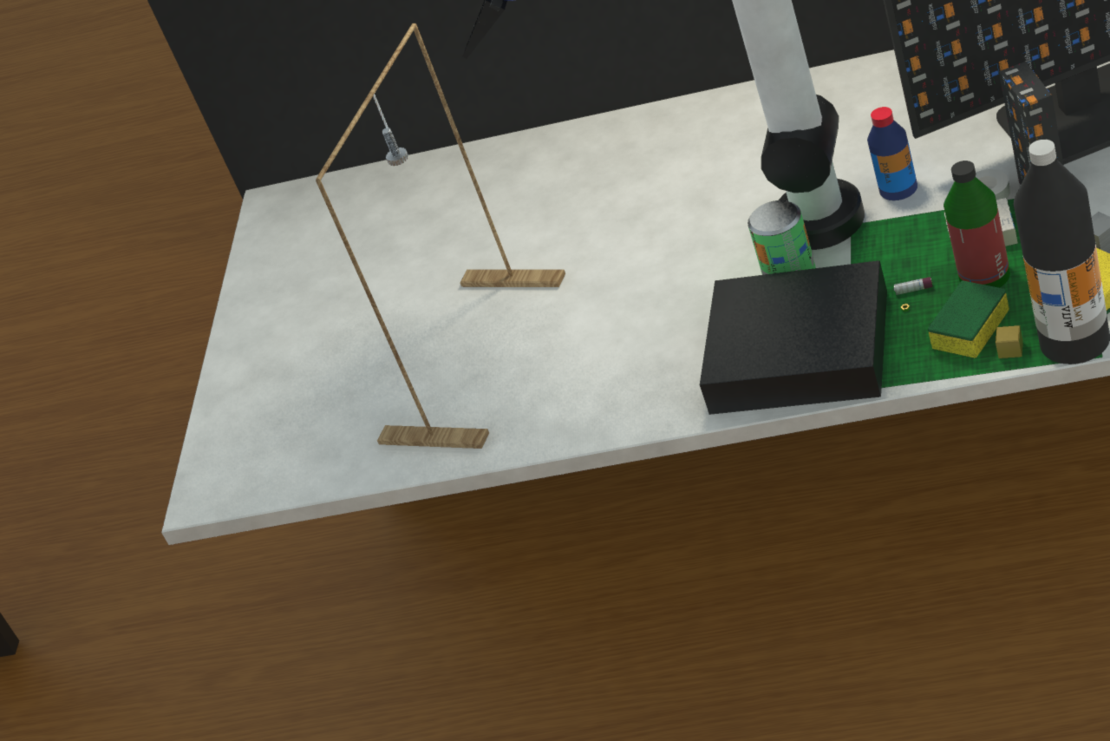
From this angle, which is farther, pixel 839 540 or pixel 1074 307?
pixel 839 540

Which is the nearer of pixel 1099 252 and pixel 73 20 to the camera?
pixel 1099 252

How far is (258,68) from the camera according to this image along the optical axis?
3.377m

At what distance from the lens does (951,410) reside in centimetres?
375.3

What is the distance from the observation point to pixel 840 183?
3.038 m

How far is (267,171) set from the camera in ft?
11.516

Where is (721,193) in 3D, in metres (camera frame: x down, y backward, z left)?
(-0.261, -3.159, -0.247)

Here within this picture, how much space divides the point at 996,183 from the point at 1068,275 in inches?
16.21

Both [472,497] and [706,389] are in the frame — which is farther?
[472,497]

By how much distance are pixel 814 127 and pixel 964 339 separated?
37.8 cm

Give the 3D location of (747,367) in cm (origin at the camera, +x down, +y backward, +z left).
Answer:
(-0.4, -277.3, -25.0)

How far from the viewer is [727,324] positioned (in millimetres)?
2848

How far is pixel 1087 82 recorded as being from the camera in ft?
9.916

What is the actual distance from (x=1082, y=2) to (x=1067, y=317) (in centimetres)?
53.3

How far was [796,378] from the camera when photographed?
108.00 inches

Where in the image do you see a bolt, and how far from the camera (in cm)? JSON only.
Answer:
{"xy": [395, 152], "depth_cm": 281.3}

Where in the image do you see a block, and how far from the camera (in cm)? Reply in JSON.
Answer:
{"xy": [1008, 342], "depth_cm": 271.1}

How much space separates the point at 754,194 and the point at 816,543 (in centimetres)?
74.3

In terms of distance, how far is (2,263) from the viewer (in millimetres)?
5004
